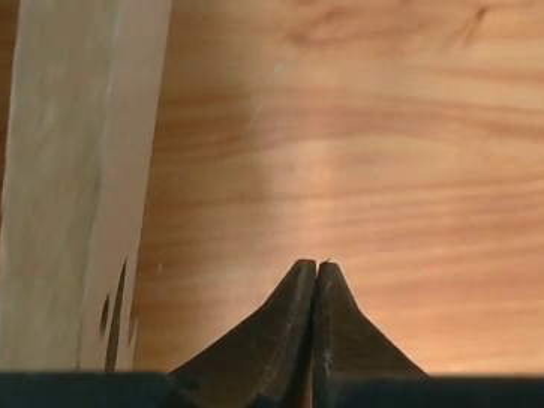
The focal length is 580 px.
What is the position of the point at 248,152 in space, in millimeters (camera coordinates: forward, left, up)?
(237, 9, 21)

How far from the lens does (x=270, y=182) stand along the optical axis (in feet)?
0.788

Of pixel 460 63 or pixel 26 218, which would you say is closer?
pixel 26 218

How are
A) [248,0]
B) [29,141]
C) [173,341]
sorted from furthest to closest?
[173,341]
[248,0]
[29,141]

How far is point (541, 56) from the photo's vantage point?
24.1 centimetres

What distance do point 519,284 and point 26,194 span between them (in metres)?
0.233

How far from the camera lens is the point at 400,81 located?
23.7cm

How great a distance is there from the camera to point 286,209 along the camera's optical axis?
0.797 ft

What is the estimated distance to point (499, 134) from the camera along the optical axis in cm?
24.6

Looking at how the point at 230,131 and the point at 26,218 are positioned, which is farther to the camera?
the point at 230,131

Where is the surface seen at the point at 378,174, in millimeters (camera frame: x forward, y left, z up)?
(244, -45, 12)

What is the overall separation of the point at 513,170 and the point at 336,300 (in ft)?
0.559

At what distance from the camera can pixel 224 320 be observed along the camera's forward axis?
0.249m

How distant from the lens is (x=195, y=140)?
0.234 meters

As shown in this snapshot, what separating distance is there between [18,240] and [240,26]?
159mm

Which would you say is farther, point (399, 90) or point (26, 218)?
point (399, 90)

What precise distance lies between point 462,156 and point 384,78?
4.9 centimetres

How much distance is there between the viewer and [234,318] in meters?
0.250

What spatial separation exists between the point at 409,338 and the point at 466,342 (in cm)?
2.9

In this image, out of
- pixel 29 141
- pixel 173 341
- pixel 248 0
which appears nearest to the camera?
pixel 29 141

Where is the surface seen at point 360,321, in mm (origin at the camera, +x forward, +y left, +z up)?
(101, -16, -21)

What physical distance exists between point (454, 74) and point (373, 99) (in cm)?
3.7

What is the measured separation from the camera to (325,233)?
247 millimetres
